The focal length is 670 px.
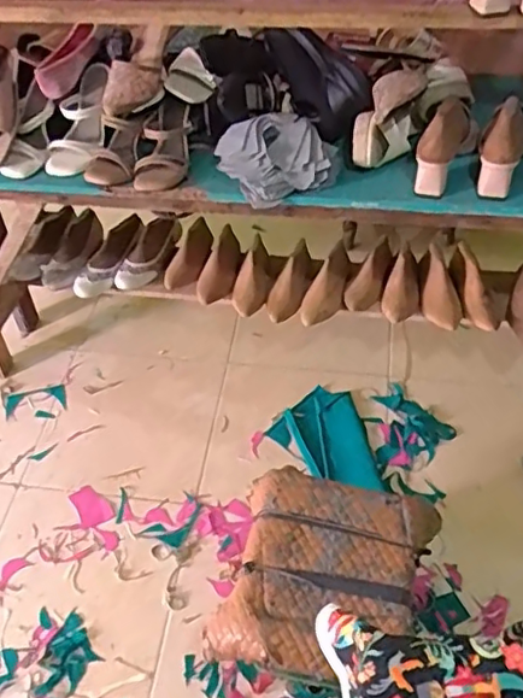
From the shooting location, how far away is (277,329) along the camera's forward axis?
178.9 centimetres

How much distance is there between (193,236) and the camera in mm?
1609

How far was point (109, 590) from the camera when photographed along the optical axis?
4.423 feet

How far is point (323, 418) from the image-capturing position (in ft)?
5.248

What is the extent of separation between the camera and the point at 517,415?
5.161 ft

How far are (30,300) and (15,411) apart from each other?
0.348 m

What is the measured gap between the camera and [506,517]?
1420 mm

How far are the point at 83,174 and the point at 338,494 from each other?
717 mm

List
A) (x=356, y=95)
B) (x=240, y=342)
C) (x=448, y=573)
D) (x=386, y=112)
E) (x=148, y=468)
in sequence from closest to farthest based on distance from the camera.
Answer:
(x=386, y=112) → (x=356, y=95) → (x=448, y=573) → (x=148, y=468) → (x=240, y=342)

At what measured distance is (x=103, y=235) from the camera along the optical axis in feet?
5.468

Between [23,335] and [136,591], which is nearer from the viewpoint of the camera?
[136,591]

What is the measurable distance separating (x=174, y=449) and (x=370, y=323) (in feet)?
1.964

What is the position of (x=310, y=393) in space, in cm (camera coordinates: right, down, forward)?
(11.9, 11.0, 165.4)

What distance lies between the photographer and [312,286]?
153.7cm

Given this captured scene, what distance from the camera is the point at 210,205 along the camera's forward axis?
1215mm

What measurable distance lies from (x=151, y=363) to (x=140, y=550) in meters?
0.512

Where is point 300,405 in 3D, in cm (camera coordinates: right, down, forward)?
(9.4, 13.7, 162.9)

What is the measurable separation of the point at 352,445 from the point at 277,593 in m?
0.576

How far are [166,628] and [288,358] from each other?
0.729m

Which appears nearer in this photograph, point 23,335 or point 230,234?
point 230,234

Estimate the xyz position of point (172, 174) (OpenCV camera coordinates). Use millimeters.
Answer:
(-156, -306, 1188)

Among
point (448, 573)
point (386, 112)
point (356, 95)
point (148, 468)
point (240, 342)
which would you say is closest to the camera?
point (386, 112)

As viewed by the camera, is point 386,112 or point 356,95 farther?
point 356,95
